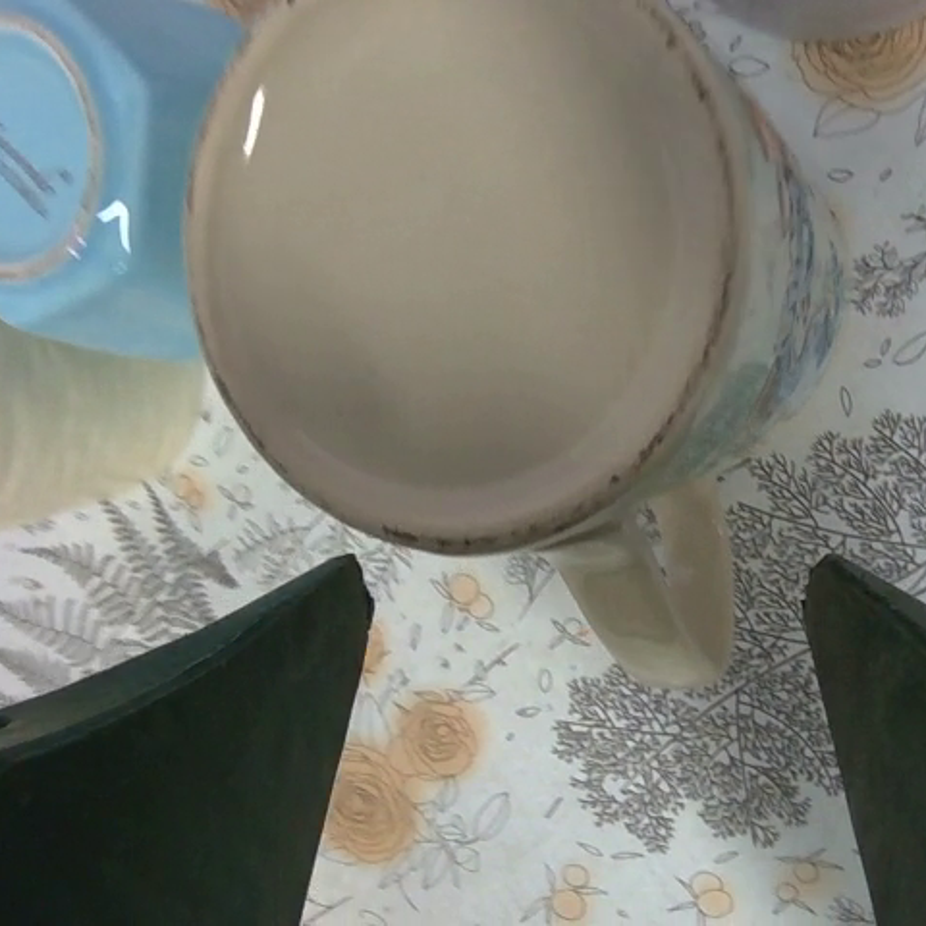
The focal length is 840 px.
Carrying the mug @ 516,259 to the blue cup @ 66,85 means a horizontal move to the left in the frame.
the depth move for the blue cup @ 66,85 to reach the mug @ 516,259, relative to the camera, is closer
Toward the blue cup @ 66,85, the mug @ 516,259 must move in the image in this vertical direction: up.
